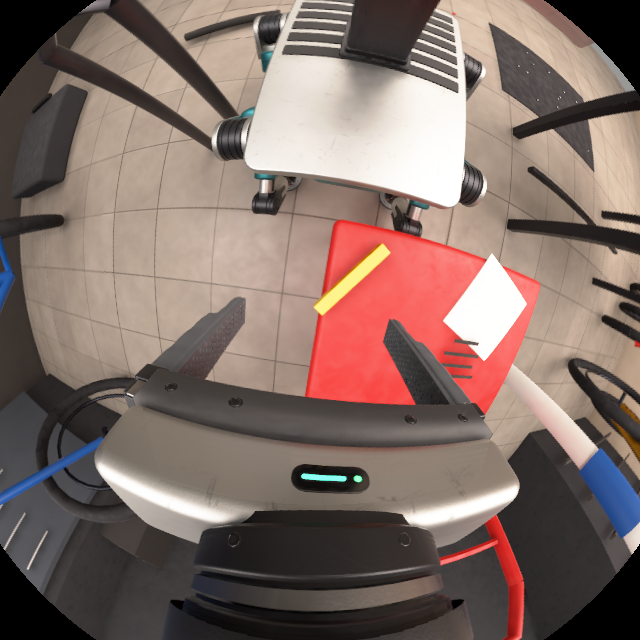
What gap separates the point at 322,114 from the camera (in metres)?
0.263

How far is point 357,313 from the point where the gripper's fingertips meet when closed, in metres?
0.232

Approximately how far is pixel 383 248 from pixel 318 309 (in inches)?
5.95

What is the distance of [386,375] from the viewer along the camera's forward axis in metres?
0.477

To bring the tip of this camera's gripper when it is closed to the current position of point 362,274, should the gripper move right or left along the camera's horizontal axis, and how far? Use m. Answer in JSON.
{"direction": "right", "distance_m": 0.073}

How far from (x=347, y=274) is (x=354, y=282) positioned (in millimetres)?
18

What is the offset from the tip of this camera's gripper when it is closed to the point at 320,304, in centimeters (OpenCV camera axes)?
(0.4, -2.7, 19.2)

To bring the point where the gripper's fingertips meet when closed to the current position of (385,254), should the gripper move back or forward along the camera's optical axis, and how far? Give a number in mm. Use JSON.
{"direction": "forward", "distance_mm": 161}

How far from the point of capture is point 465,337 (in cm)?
44.1

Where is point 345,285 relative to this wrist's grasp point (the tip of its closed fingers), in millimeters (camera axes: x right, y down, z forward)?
(46, -58, 180)

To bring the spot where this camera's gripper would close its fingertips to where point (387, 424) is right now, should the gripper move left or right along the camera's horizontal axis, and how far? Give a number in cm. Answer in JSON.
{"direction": "right", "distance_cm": 2.5}

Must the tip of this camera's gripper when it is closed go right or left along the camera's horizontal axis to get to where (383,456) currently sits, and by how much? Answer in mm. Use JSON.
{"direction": "right", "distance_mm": 20}

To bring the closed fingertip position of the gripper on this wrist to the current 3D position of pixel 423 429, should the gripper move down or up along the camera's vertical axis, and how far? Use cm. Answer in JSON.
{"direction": "down", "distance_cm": 3.6}

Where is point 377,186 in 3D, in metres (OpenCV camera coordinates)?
(0.086, -0.199, 0.306)

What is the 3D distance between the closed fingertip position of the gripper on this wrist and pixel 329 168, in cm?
24.0

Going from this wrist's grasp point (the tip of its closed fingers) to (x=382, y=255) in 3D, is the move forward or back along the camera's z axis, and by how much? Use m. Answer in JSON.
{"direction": "forward", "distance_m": 0.162}

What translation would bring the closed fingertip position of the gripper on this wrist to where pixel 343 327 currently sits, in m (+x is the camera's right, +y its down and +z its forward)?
(0.047, 0.013, 0.231)

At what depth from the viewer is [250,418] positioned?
2.49 inches

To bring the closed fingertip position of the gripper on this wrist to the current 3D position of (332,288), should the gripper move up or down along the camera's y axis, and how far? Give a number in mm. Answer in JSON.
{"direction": "up", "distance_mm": 54}

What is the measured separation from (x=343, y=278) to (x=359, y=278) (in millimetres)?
27
